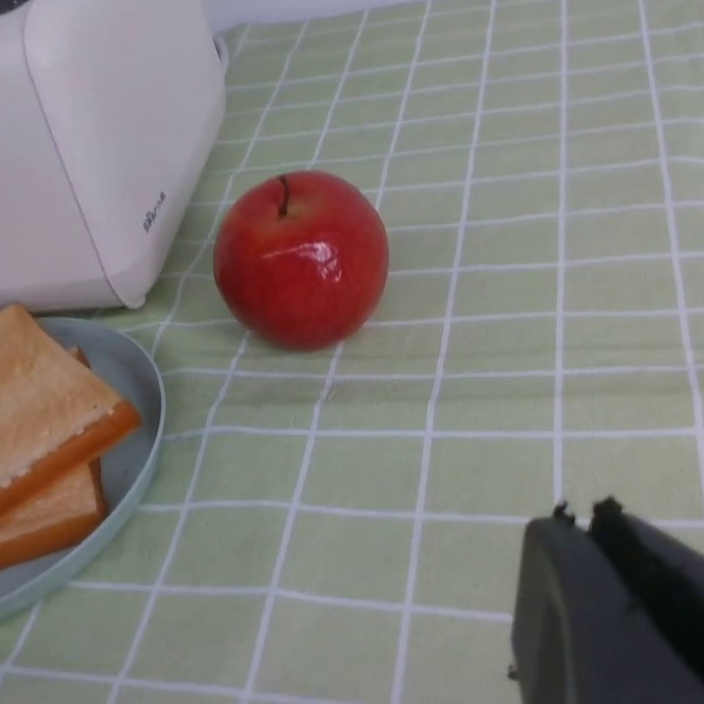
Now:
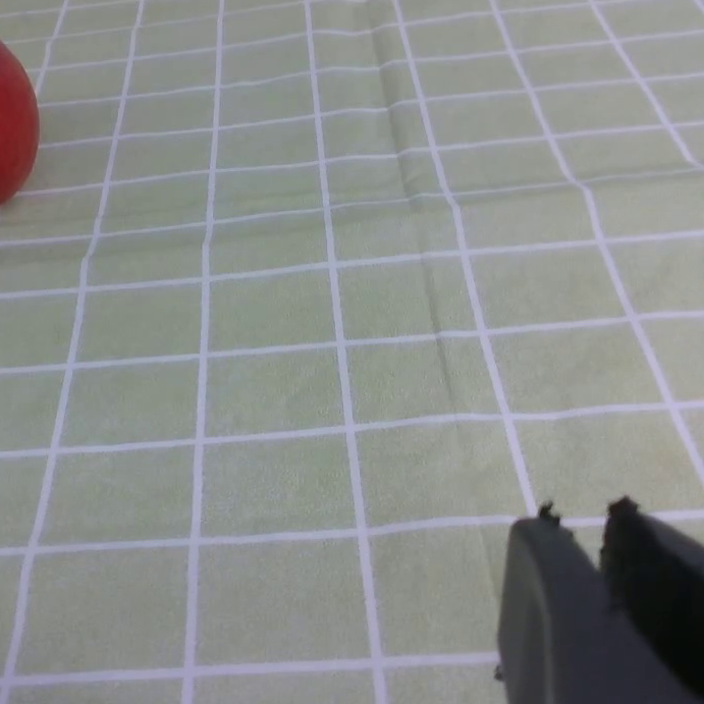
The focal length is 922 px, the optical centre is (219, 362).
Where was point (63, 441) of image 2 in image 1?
[416, 598]
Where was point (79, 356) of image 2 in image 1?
[428, 505]
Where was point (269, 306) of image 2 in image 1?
[628, 475]
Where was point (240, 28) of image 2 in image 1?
[585, 149]
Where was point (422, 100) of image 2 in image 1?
out of view
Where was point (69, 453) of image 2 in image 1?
[423, 613]
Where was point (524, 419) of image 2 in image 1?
out of view
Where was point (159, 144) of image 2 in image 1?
[501, 279]
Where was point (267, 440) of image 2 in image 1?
hidden
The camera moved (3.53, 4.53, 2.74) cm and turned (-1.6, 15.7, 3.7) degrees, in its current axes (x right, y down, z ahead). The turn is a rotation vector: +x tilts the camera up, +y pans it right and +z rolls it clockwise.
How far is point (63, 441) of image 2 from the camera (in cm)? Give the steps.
Same point in image 1: (416, 598)
Lens distortion: small
With the camera's turn undone = (416, 598) rotated by (1.6, -15.7, -3.7) degrees = (174, 561)
Parallax in y = 561 - 441 = 120 px
Pixels from centre = 561 - 362 = 199 px
Depth = (focal length * move down - pixels from centre * move ahead) / parallax = (922 * 4.53 - 199 * 2.74) / 120 = (4176.66 - 545.26) / 120 = 3631.4 / 120 = 30.3 cm
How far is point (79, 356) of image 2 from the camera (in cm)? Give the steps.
Same point in image 1: (428, 505)
Lens distortion: small
With the camera's turn undone = (428, 505) rotated by (1.6, -15.7, -3.7) degrees = (179, 470)
Parallax in y = 470 - 356 = 114 px
Pixels from centre = 470 - 362 = 108 px
Depth = (focal length * move down - pixels from centre * move ahead) / parallax = (922 * 4.53 - 108 * 2.74) / 114 = (4176.66 - 295.92) / 114 = 3880.74 / 114 = 34.0 cm
